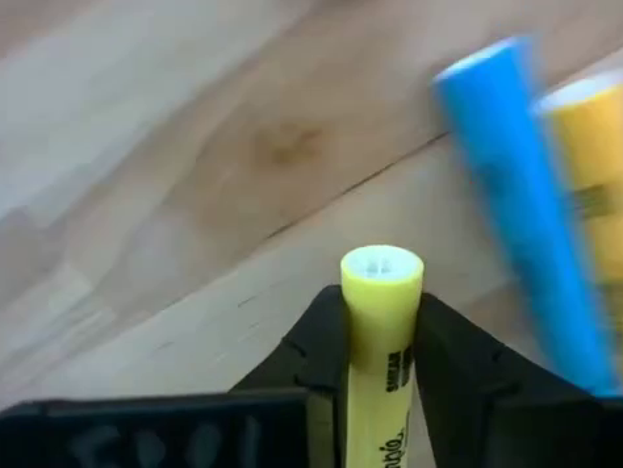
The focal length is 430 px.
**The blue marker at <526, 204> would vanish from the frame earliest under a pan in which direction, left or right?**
Left.

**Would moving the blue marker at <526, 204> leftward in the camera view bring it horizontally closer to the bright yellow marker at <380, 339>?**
Yes.

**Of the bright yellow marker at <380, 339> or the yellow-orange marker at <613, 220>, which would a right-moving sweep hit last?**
The yellow-orange marker.

